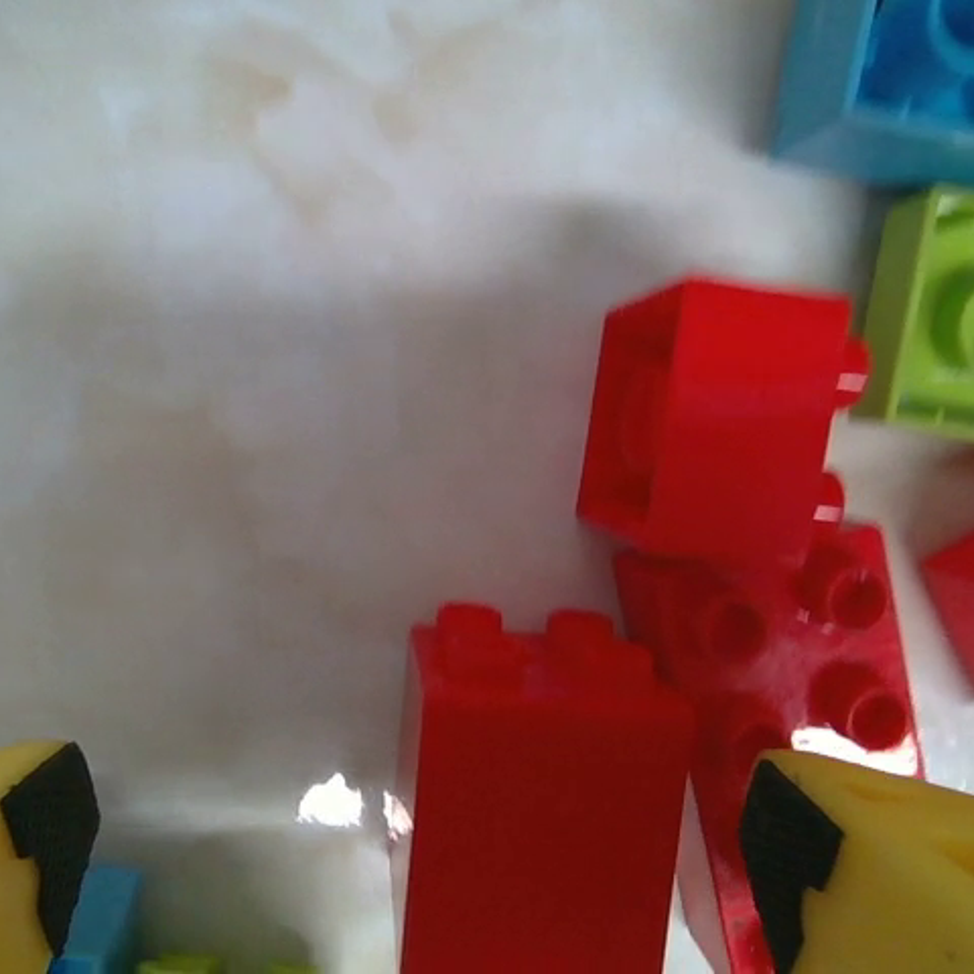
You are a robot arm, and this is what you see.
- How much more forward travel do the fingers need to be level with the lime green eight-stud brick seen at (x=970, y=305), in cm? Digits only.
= 4.0
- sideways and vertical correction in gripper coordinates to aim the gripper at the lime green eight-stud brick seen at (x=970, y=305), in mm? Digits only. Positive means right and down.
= 76, -48
